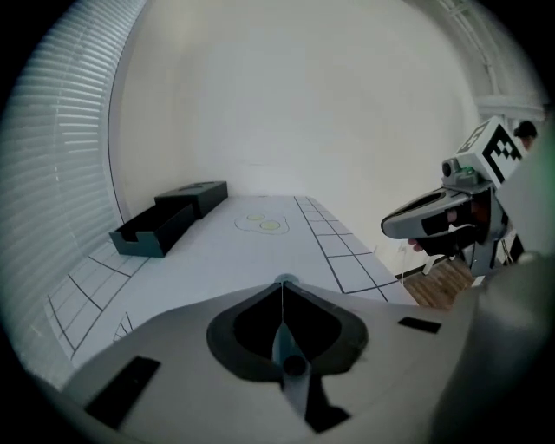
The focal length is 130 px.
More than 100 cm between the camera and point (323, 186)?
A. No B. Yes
A
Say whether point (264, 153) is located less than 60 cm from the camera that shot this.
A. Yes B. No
A
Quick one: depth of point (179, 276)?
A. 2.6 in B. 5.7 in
B
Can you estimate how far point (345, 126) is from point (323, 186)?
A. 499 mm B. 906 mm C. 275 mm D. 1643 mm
C
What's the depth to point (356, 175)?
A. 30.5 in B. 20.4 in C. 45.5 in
B
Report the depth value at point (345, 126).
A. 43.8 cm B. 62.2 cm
A
